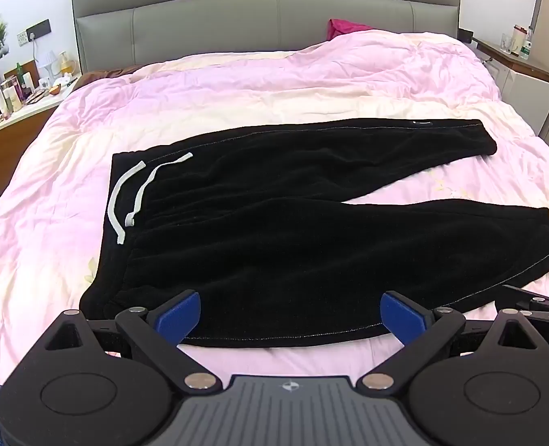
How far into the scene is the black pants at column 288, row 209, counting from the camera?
The black pants at column 288, row 209 is at a depth of 49.0 centimetres.
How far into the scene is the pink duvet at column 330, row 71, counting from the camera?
The pink duvet at column 330, row 71 is at a depth of 82.1 centimetres.
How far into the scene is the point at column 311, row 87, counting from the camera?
The point at column 311, row 87 is at a depth of 78.7 centimetres.
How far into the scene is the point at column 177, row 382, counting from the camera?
The point at column 177, row 382 is at a depth of 6.1 centimetres.
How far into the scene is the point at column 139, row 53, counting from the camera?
The point at column 139, row 53 is at a depth of 105.7 centimetres.
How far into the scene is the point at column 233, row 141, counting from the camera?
The point at column 233, row 141 is at a depth of 63.2 centimetres.
